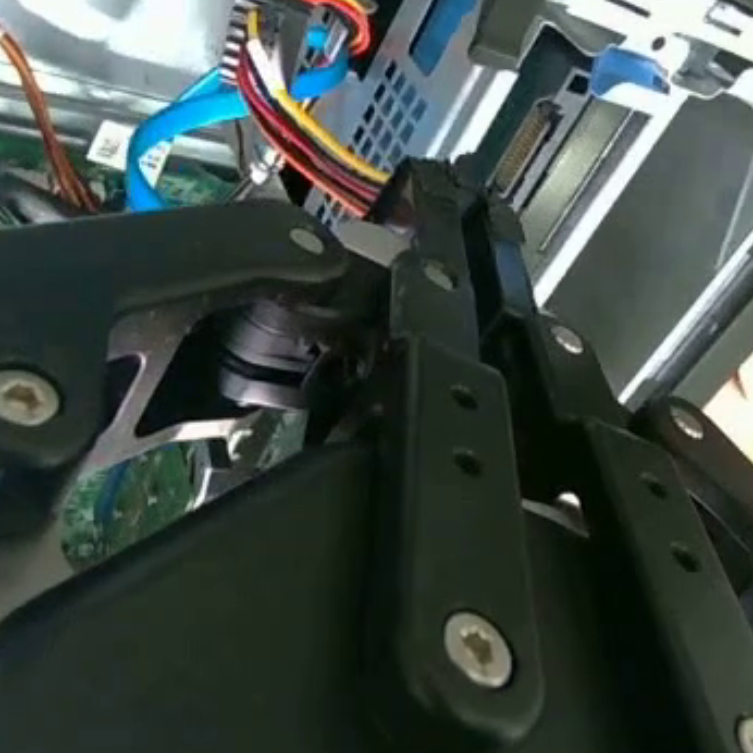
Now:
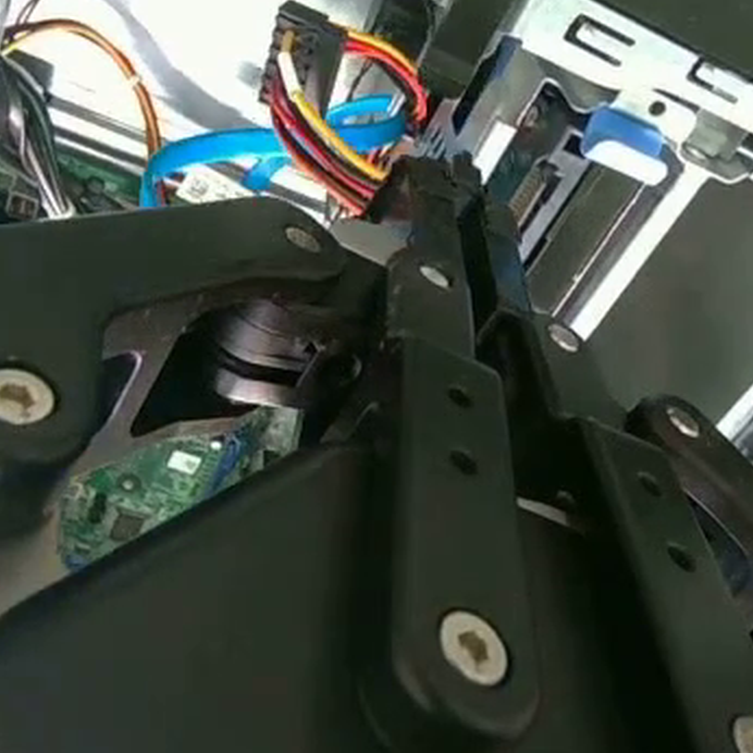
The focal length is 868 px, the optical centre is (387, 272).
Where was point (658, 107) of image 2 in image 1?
[659, 42]
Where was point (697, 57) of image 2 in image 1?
[715, 1]
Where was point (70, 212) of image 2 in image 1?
out of view
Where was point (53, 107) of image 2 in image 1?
out of view
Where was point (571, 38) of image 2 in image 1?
out of view
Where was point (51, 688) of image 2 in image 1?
on the gripper
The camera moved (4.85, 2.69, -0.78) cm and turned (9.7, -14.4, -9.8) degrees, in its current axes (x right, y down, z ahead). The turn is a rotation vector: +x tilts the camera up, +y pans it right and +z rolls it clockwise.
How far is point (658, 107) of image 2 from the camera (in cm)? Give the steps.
Same point in image 1: (659, 42)
Lens distortion: small
With the camera's turn undone = (659, 42) rotated by (-9.7, 14.4, 9.8) degrees = (940, 249)
Shift in x = 940 - 658 = 282 px
Pixels from centre = 940 - 387 = 553 px
Depth = (focal length × move right - pixels from centre × move ahead) / shift = (868 × 4.85 - 553 × (-0.78)) / 282 = (4209.8 - (-431.34)) / 282 = 4641.14 / 282 = 16.5 cm
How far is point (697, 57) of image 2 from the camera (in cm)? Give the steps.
Same point in image 1: (715, 1)
Lens distortion: small
With the camera's turn undone = (715, 1) rotated by (-9.7, 14.4, 9.8) degrees = (1014, 214)
Shift in x = 1014 - 697 = 317 px
Pixels from centre = 1014 - 387 = 627 px
Depth = (focal length × move right - pixels from centre × move ahead) / shift = (868 × 4.85 - 627 × (-0.78)) / 317 = (4209.8 - (-489.06)) / 317 = 4698.86 / 317 = 14.8 cm
